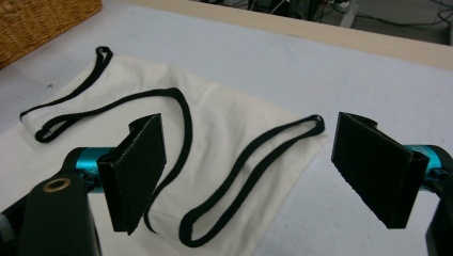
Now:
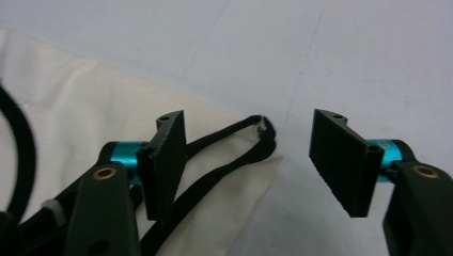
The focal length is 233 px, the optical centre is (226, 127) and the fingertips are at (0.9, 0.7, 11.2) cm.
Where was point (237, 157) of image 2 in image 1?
[301, 134]
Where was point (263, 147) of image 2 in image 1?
[317, 129]
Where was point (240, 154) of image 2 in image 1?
[303, 133]
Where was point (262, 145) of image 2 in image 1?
[316, 129]
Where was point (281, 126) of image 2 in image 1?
[327, 121]
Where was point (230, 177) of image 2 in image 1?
[297, 143]
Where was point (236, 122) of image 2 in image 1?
[301, 118]
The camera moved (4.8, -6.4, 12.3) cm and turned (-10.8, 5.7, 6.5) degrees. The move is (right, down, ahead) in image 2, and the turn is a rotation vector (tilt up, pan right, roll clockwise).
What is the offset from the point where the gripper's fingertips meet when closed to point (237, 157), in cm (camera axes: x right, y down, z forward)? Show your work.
Same point in image 1: (301, 134)
Lens distortion: small
Corrected for the turn = (301, 134) rotated by (10.8, -5.7, -6.5) degrees = (275, 83)
Parallax in y = 83 - 157 = -74 px
Pixels from centre = 83 - 127 = -44 px
Depth = (focal length · move down - pixels from centre · move ahead) / parallax = (233 · (-6.4) - (-44) · 12.3) / (-74) = (-1491.2 - (-541.2)) / (-74) = -950 / (-74) = 12.8 cm
Right of the camera = (x - centre x) · depth / focal length = (237 - 226) · 12.8 / 233 = 0.6 cm
Down from the camera = (y - centre y) · depth / focal length = (157 - 127) · 12.8 / 233 = 1.6 cm
From the fingertips = (right, down, depth) - fingertips = (0.6, 1.6, 12.8) - (0.9, 0.7, 11.2) = (-0.3, 0.9, 1.6) cm
Between the fingers? maybe
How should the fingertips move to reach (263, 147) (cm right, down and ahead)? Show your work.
Same point in image 1: (317, 129)
Lens distortion: small
Corrected for the turn = (317, 129) rotated by (10.8, -5.7, -6.5) degrees = (290, 76)
Parallax in y = 76 - 147 = -71 px
Pixels from centre = 76 - 127 = -51 px
Depth = (focal length · move down - pixels from centre · move ahead) / parallax = (233 · (-6.4) - (-51) · 12.3) / (-71) = (-1491.2 - (-627.3)) / (-71) = -863.9 / (-71) = 12.2 cm
Right of the camera = (x - centre x) · depth / focal length = (263 - 226) · 12.2 / 233 = 1.9 cm
Down from the camera = (y - centre y) · depth / focal length = (147 - 127) · 12.2 / 233 = 1.0 cm
From the fingertips = (right, down, depth) - fingertips = (1.9, 1.0, 12.2) - (0.9, 0.7, 11.2) = (1.0, 0.3, 1.0) cm
Between the fingers? maybe
